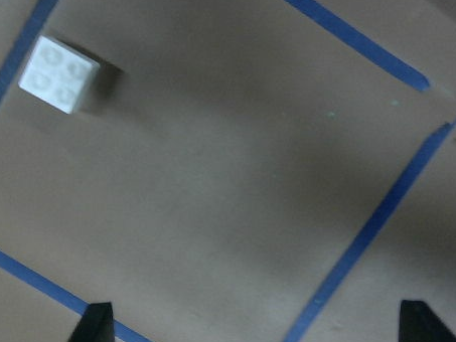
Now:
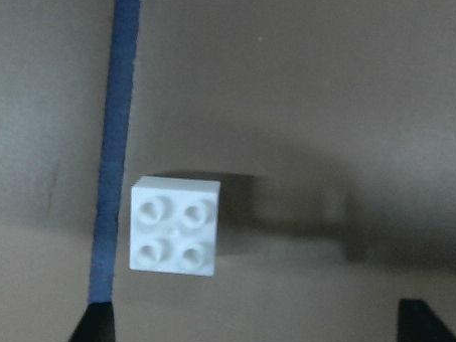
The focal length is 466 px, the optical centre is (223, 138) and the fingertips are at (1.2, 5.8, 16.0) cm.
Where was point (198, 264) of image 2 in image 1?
[62, 101]
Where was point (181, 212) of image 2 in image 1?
[65, 65]
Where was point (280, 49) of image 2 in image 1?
[171, 1]
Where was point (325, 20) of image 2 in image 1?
out of view
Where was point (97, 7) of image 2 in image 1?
out of view
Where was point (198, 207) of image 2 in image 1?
[76, 66]
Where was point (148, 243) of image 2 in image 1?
[36, 75]
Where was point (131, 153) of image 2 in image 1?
[51, 19]
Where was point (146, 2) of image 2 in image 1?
out of view
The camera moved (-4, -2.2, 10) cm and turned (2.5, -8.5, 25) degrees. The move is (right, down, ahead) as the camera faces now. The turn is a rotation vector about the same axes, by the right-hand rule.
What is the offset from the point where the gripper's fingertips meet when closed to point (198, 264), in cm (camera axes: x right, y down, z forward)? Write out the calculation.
In image 1: (62, 101)
Lens distortion: small
With the camera's turn undone = (62, 101) rotated by (-2.5, 8.5, -25) degrees = (138, 176)
Shift in y = 176 - 264 = -88 px
Pixels from centre = 176 - 138 = 38 px
Depth = (focal length * move down - pixels from centre * move ahead) / shift = (466 * (-2.2) - 38 * 10) / (-88) = (-1025.2 - 380) / (-88) = -1405.2 / (-88) = 16.0 cm
Right of the camera = (x - centre x) * depth / focal length = (198 - 223) * 16.0 / 466 = -0.9 cm
Down from the camera = (y - centre y) * depth / focal length = (264 - 138) * 16.0 / 466 = 4.3 cm
Offset = (right, down, depth) - fingertips = (-0.9, 4.3, 16.0) - (1.2, 5.8, 16.0) = (-2.1, -1.5, 0.0) cm
Would closing now pinch that exact spot? maybe
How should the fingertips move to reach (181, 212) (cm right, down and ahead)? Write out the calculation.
In image 1: (65, 65)
Lens distortion: small
With the camera's turn undone = (65, 65) rotated by (-2.5, 8.5, -25) degrees = (126, 143)
Shift in y = 143 - 212 = -69 px
Pixels from centre = 143 - 138 = 5 px
Depth = (focal length * move down - pixels from centre * move ahead) / shift = (466 * (-2.2) - 5 * 10) / (-69) = (-1025.2 - 50) / (-69) = -1075.2 / (-69) = 15.6 cm
Right of the camera = (x - centre x) * depth / focal length = (181 - 223) * 15.6 / 466 = -1.4 cm
Down from the camera = (y - centre y) * depth / focal length = (212 - 138) * 15.6 / 466 = 2.5 cm
Offset = (right, down, depth) - fingertips = (-1.4, 2.5, 15.6) - (1.2, 5.8, 16.0) = (-2.6, -3.3, -0.4) cm
Would closing now pinch that exact spot? no
